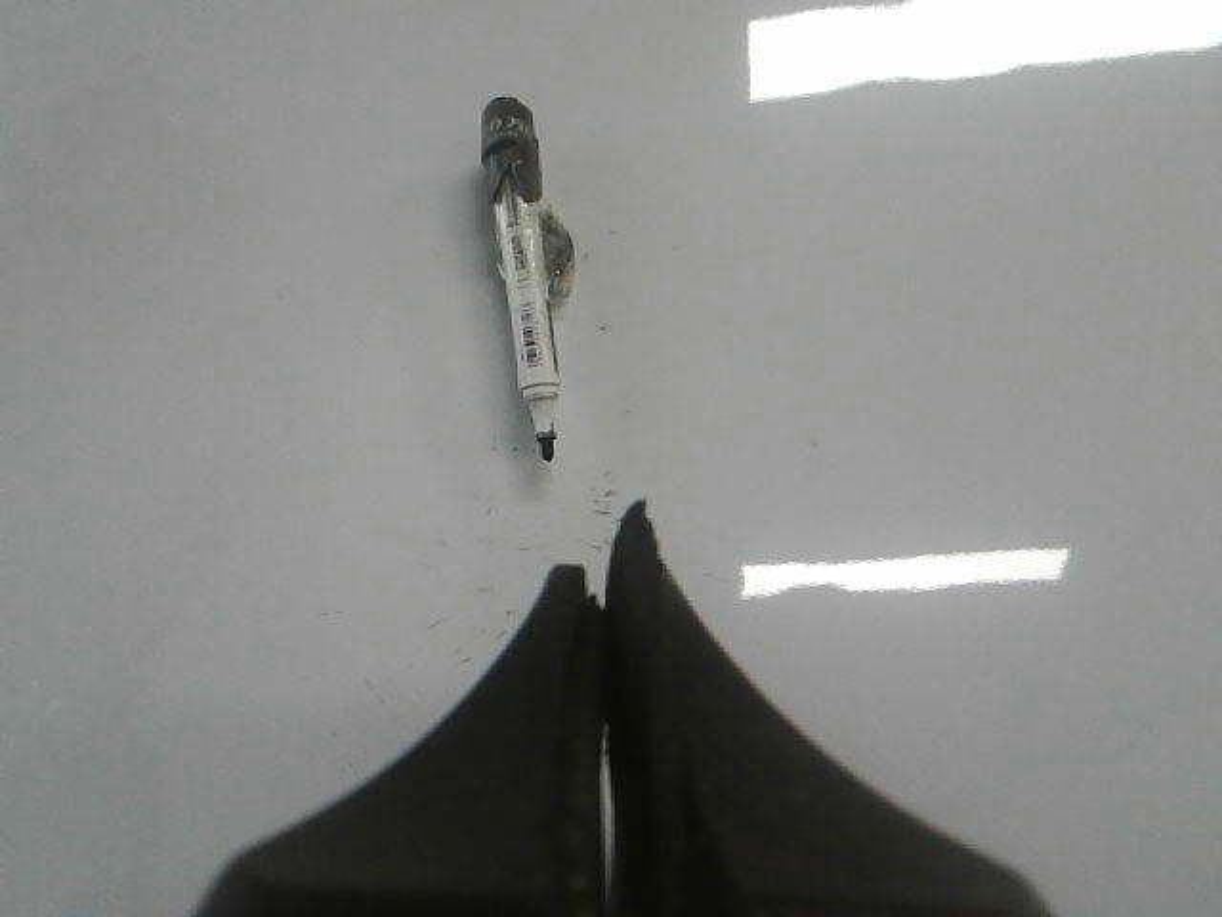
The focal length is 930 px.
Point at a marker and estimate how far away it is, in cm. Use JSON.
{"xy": [510, 144], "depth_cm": 33.1}
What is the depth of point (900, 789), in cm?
31.1
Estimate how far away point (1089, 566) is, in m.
0.32
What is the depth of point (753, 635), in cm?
32.6
